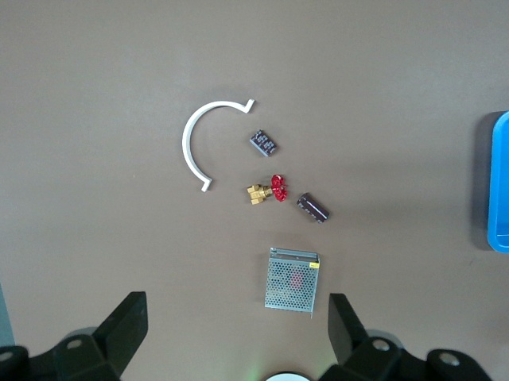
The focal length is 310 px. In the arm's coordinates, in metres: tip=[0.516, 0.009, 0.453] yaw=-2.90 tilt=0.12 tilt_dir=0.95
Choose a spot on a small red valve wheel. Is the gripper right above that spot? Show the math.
Small red valve wheel: at (280, 190)
Going straight down, the gripper lands at: (271, 190)
Error right in the picture ≈ 0.016 m
Error up in the picture ≈ -0.001 m
Picture right, in the arm's axes = (cos(yaw), sin(yaw)) = (cos(-2.90), sin(-2.90)) = (-0.971, -0.239)
Picture up, in the arm's axes = (-sin(yaw), cos(yaw)) = (0.239, -0.971)
Move = error right × picture right + error up × picture up = 0.016 × (-0.971, -0.239) + (-0.001) × (0.239, -0.971) = (-0.016, -0.003) m
New position = tip + move = (0.516, 0.009) + (-0.016, -0.003) = (0.500, 0.006) m
Distance to move = √((-0.016)² + (-0.003)²) = 0.016 m
Lined up (within 0.02 m)? 0.016 < 0.02, so yes
